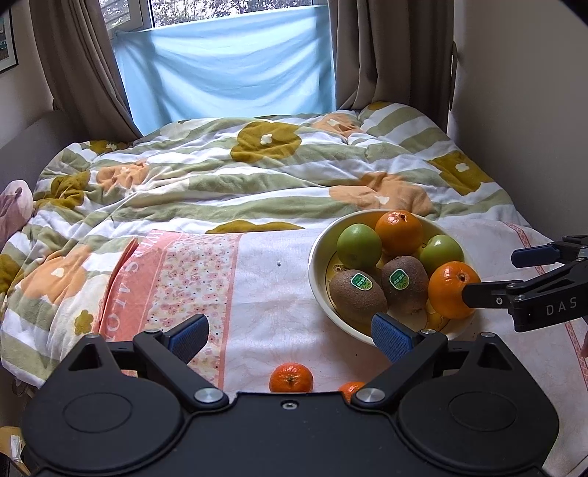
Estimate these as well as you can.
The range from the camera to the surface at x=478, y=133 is 37.3 in.
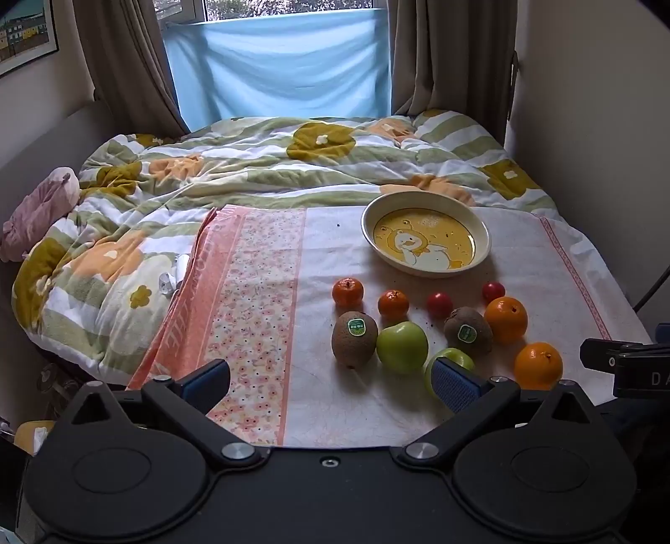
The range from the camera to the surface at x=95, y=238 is 31.1 in.
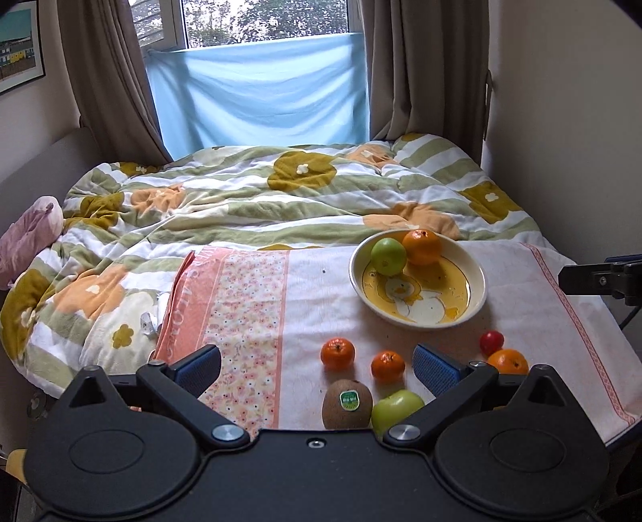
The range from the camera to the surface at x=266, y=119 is 56.4 in.
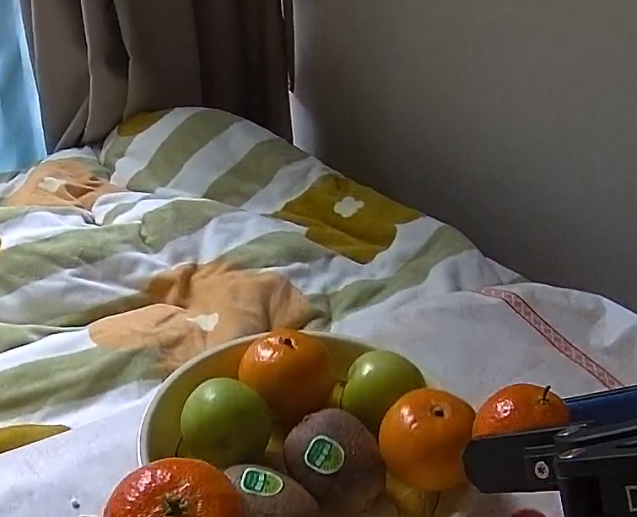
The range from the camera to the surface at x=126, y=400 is 25.9 in.
